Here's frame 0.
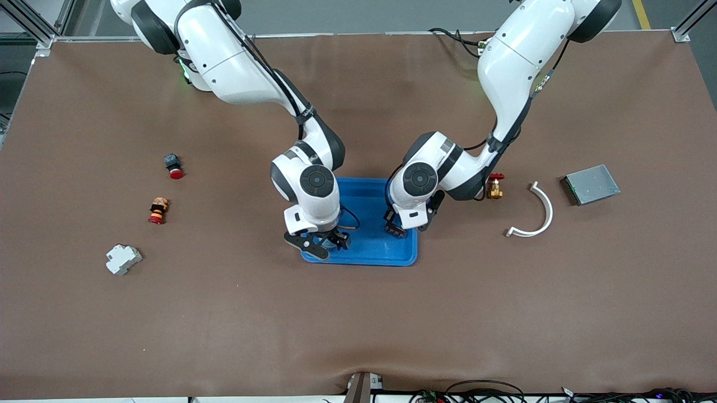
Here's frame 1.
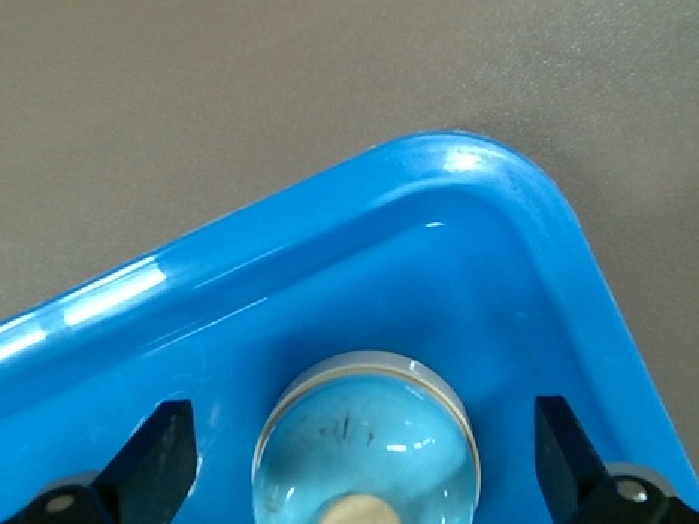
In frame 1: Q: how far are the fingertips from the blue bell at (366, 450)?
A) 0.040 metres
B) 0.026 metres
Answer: B
